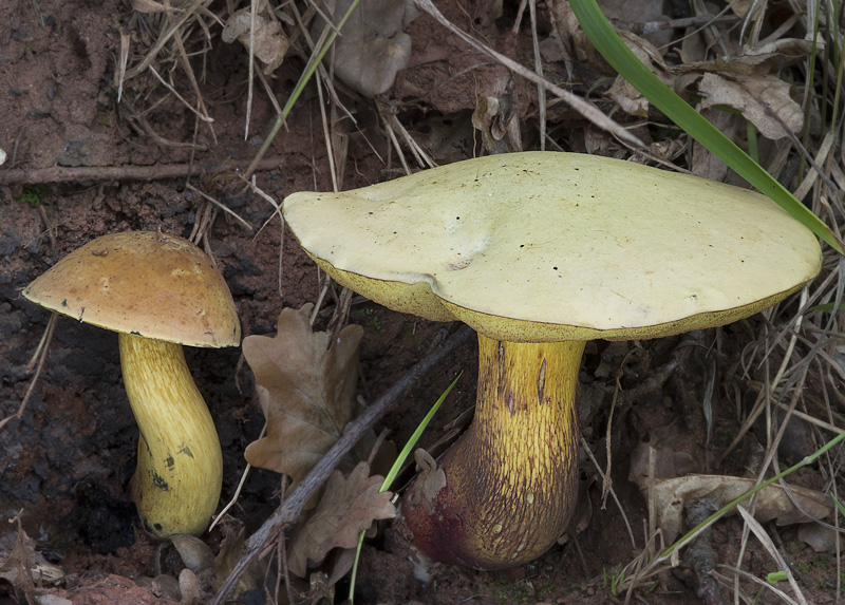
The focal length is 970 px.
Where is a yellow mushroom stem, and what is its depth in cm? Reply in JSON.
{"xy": [506, 462], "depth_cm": 24.1}
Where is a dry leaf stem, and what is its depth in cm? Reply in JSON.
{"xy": [332, 461], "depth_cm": 26.5}
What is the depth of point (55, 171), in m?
0.273
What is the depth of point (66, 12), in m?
0.274
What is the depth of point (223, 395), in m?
0.299
